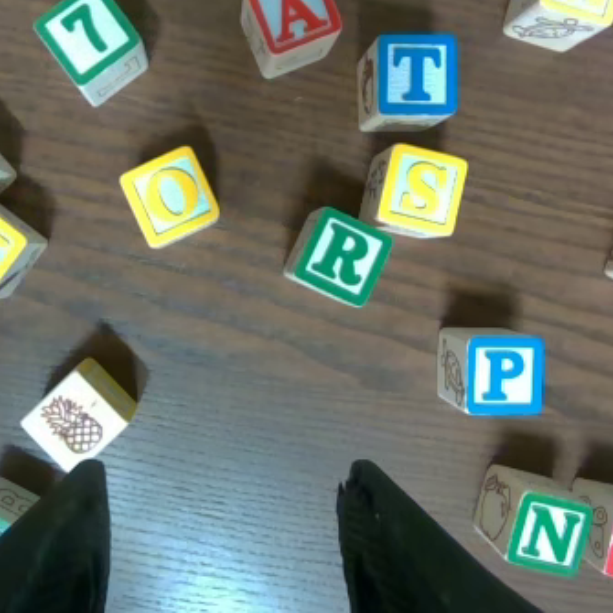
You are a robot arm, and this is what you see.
Operator: Looking from the camera, on which side of the pineapple block at pixel (83,412) would you find the green cube at pixel (339,253), right or left?
Robot: Right.
Operator: Suppose a robot must pull the pineapple block at pixel (83,412), not push it, so it lines up with the image centre. Which side of the pineapple block at pixel (83,412) should the gripper hold, left or right?
Robot: Right.
